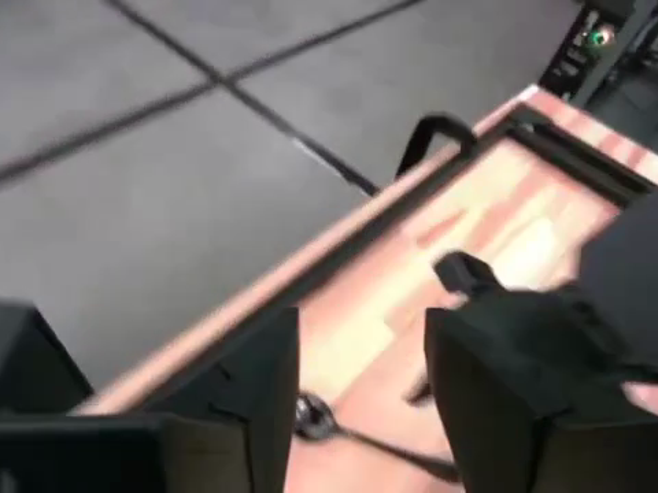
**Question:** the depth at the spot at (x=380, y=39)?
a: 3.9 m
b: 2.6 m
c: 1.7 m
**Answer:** b

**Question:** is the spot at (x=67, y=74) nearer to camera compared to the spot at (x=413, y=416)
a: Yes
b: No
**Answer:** b

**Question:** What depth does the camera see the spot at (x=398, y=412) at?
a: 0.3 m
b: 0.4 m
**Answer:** b

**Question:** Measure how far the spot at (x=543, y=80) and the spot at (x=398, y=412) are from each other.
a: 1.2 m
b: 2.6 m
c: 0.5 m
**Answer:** b

